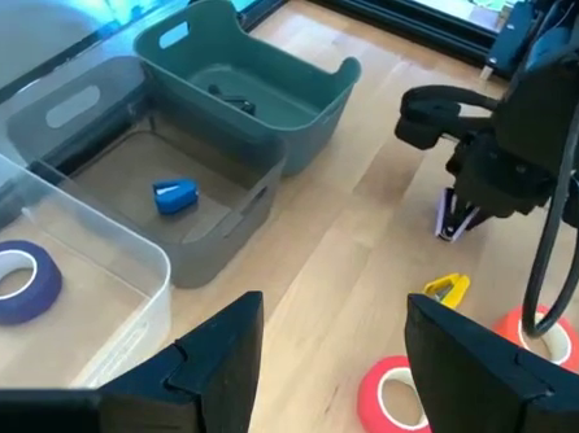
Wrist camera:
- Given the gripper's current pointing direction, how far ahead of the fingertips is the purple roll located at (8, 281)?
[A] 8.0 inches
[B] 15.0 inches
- [A]
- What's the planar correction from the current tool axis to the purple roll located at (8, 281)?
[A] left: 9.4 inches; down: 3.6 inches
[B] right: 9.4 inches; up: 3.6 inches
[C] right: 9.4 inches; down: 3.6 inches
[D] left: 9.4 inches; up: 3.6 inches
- [A]
